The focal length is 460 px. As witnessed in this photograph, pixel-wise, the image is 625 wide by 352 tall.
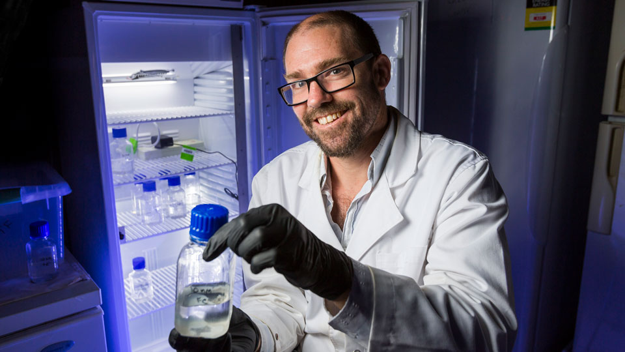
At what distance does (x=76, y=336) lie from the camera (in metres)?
1.69

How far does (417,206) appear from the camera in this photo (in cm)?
138

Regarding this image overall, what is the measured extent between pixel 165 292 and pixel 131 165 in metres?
0.69

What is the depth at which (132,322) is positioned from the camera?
105 inches

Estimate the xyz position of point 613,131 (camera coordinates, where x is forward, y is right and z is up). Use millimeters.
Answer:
(1981, 1287, 191)

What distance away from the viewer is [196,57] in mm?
2244

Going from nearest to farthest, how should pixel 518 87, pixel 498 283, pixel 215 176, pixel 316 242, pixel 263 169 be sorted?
1. pixel 316 242
2. pixel 498 283
3. pixel 263 169
4. pixel 518 87
5. pixel 215 176

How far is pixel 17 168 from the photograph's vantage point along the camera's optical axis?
1911 mm

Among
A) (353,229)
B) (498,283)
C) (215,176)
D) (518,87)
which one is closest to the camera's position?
(498,283)

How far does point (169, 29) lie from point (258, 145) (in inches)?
27.0

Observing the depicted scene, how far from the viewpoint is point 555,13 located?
1.90 metres

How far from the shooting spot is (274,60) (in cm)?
229

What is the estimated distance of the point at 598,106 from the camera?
2193 millimetres

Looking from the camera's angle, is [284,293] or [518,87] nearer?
[284,293]

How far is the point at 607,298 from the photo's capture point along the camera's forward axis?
210 cm

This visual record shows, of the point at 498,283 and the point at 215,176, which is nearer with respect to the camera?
the point at 498,283

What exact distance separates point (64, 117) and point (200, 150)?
839 mm

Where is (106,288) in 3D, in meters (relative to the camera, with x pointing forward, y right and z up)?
(2.06, -0.92, -0.50)

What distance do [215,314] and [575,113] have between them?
1.85 metres

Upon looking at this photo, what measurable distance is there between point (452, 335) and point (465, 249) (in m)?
0.24

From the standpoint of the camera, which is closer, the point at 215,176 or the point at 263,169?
the point at 263,169

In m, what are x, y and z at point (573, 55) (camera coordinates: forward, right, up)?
(1.96, 1.10, 0.51)

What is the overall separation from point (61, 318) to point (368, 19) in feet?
5.59
